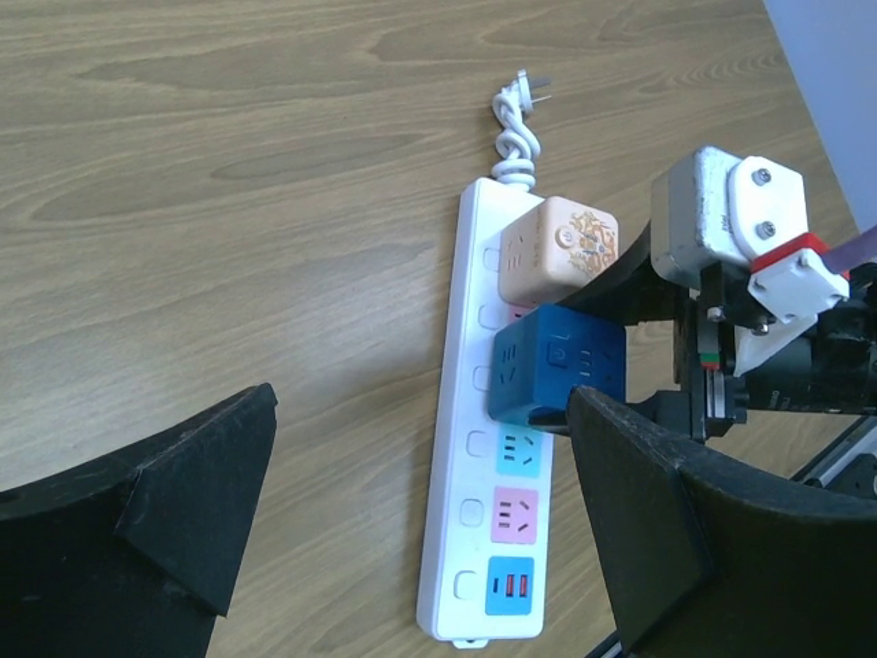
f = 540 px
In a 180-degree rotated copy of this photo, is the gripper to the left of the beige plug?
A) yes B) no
B)
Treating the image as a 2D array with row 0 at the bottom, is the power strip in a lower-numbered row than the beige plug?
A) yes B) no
A)
